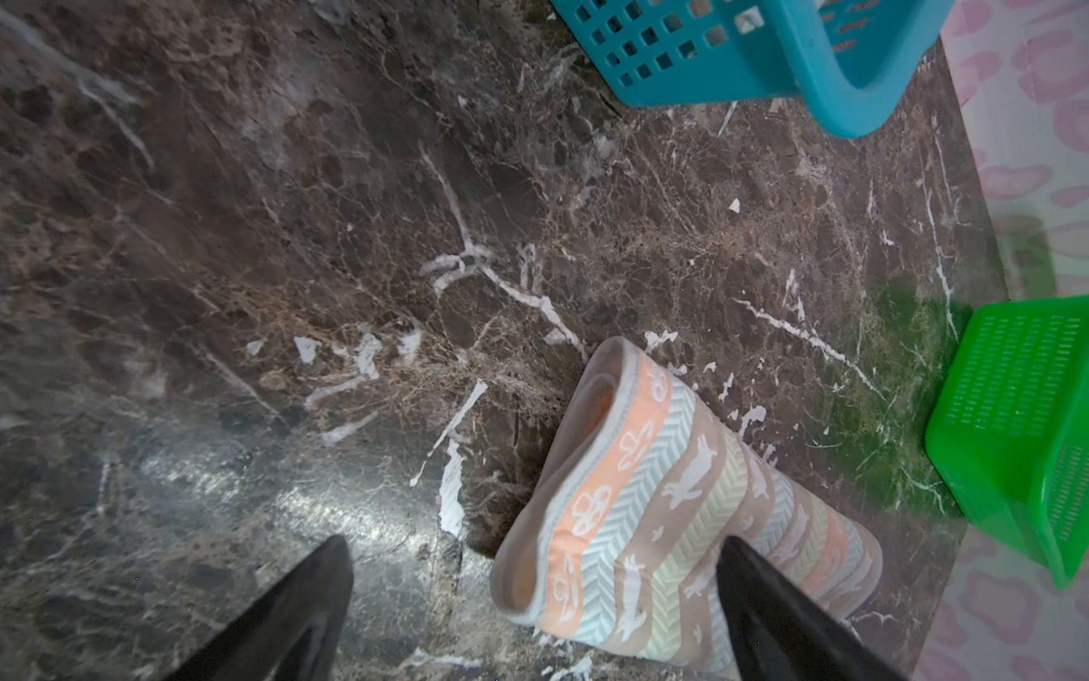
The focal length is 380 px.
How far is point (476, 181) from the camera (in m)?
0.172
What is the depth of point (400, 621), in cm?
18.4
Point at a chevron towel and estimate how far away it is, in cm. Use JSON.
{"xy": [652, 483], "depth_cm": 22.7}
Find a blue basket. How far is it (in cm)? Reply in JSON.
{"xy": [671, 50], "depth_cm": 14.5}
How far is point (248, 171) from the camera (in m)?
0.135
